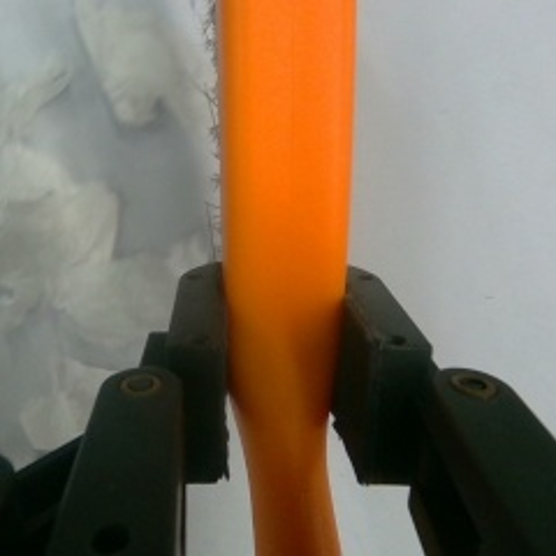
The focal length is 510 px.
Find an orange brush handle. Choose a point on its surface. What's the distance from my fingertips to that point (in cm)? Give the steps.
Where the fingertips would meet: pixel (270, 306), depth ≈ 11.2 cm
Orange brush handle: pixel (288, 38), depth ≈ 7.7 cm
Ahead = object depth - fingertip depth = 7.7 - 11.2 = -3.5 cm
Right of the fingertips ≈ 0.0 cm
Down from the fingertips ≈ -4.3 cm
Total distance = √(ahead² + right² + down²) = √((-3.5)² + 0.0² + (-4.3)²) = 5.5 cm
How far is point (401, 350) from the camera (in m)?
0.074
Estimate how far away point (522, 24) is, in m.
0.223
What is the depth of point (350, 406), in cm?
8.4
